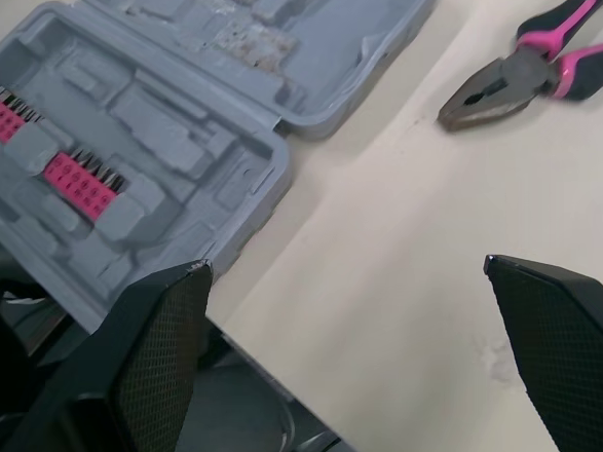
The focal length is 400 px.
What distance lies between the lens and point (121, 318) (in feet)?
0.222

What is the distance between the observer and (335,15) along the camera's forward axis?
0.223 meters

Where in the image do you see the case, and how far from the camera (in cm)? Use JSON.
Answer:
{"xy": [186, 88], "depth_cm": 20.8}

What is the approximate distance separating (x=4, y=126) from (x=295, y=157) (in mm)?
163

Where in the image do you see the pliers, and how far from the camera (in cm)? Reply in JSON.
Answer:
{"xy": [534, 71], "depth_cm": 18.3}

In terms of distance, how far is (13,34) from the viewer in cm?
24.4

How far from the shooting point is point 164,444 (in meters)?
0.069

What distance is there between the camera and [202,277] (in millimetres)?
97

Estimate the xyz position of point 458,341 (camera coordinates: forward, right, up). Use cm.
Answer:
(16.4, 6.5, -4.8)

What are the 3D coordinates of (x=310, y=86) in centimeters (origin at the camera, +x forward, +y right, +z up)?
(20.8, 0.5, 7.2)

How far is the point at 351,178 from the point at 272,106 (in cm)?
5.2

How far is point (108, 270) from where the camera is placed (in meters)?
0.191

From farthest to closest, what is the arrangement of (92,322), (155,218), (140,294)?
1. (155,218)
2. (92,322)
3. (140,294)

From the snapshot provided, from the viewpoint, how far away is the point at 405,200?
0.189 metres

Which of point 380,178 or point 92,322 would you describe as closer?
point 92,322

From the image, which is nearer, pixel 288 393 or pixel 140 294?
pixel 140 294

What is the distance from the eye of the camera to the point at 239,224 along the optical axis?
0.174 metres

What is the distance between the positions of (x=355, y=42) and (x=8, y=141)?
0.637 feet

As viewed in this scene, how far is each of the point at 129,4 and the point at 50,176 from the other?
0.128 meters
